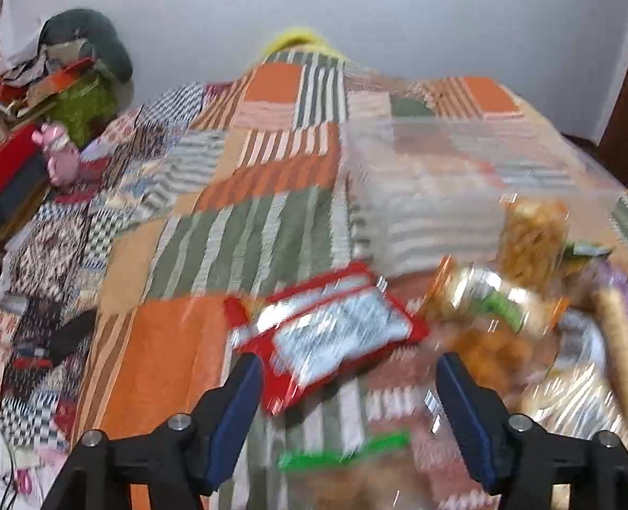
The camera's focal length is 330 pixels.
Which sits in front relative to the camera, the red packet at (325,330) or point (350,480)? point (350,480)
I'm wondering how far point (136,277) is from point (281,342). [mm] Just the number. 209
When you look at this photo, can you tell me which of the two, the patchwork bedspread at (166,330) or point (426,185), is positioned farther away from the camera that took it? point (426,185)
